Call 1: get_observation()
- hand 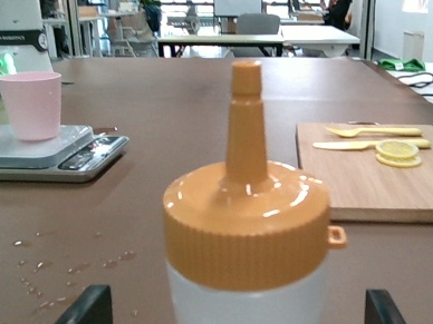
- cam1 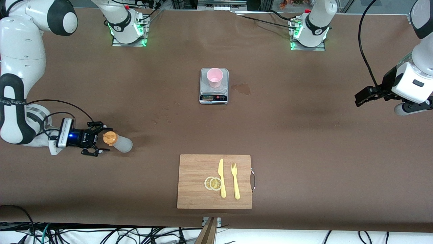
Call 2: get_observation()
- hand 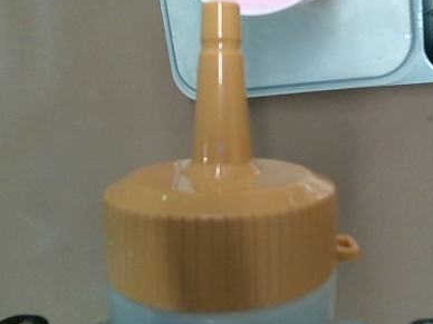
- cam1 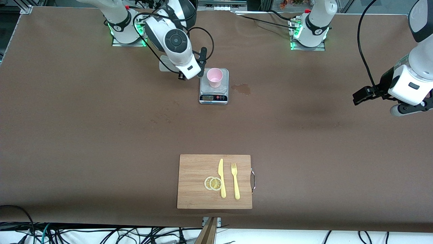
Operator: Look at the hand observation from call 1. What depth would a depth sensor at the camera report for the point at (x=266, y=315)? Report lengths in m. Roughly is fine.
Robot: 0.12 meters.
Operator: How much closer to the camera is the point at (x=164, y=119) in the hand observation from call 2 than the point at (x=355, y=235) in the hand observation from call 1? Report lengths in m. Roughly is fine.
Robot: 0.09 meters.
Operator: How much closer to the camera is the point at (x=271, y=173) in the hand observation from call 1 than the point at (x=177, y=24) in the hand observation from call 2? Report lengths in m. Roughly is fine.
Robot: 0.12 meters.
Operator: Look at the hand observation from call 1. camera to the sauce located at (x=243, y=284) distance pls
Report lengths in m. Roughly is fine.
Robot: 0.12 meters.
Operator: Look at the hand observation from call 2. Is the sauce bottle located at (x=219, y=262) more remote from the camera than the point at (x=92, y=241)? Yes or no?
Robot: No.
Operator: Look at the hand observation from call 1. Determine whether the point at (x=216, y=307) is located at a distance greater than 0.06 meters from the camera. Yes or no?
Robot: Yes.
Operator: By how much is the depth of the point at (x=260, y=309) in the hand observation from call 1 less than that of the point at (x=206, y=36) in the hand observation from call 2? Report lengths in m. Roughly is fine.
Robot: 0.07 meters.
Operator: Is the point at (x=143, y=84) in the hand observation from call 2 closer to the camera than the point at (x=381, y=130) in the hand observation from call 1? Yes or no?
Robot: Yes.
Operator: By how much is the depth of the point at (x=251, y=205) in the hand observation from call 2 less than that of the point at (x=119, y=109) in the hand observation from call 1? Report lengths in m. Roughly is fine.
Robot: 0.85 meters.
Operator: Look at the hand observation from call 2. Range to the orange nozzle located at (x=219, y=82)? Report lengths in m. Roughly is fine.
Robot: 0.17 meters.
